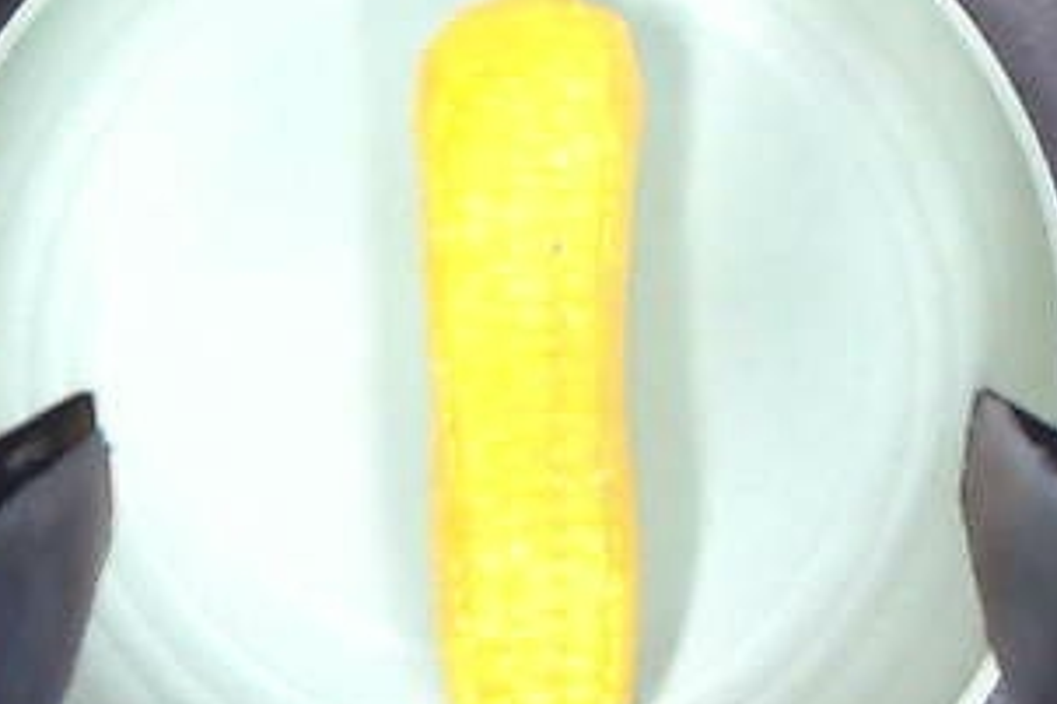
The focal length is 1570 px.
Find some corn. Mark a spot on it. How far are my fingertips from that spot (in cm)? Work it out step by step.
Where the fingertips would meet: at (537, 433), depth: about 13.4 cm
Corn: at (530, 89), depth: about 26.4 cm
Forward = object depth - fingertip depth = 26.4 - 13.4 = 13.0 cm
Right of the fingertips: about -0.1 cm
Down from the fingertips: about -3.3 cm
Total distance = sqrt(forward^2 + right^2 + down^2) = sqrt(13.0^2 + (-0.1)^2 + (-3.3)^2) = 13.4 cm
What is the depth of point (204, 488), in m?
0.288
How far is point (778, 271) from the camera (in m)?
0.292
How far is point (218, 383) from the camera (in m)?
0.292
